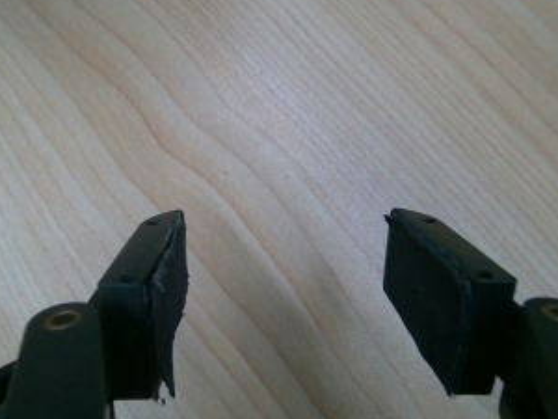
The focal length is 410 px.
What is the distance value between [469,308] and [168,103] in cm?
11.6

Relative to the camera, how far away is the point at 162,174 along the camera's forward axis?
0.135 meters

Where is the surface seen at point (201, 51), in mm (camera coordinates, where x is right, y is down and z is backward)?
(-29, -59, -150)

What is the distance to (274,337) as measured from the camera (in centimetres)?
12.4

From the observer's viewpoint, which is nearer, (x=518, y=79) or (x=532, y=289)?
(x=532, y=289)

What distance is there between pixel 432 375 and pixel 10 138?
159 millimetres

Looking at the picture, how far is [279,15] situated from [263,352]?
0.404 ft

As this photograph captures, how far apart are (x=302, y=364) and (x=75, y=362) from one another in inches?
3.18

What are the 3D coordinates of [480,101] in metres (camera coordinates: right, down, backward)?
(0.074, -0.040, -0.152)

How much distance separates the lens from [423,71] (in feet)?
0.505

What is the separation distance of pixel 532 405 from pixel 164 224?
74mm

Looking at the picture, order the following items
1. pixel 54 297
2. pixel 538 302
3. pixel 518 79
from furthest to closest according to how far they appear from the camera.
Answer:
pixel 518 79 > pixel 54 297 > pixel 538 302

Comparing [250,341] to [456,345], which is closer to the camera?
[456,345]

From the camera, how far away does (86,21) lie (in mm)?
150

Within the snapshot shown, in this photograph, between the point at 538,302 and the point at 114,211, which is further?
the point at 114,211

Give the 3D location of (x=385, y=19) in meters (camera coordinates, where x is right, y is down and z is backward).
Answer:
(0.041, -0.074, -0.159)

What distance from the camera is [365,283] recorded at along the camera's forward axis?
13.0cm

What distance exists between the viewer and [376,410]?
0.394 feet

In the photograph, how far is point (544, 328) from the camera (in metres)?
0.064

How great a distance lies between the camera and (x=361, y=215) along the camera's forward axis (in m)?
0.137

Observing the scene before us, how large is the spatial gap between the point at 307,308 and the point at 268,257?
2.0 centimetres

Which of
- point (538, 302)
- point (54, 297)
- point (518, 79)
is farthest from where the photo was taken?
point (518, 79)

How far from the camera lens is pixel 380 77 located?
15.2cm
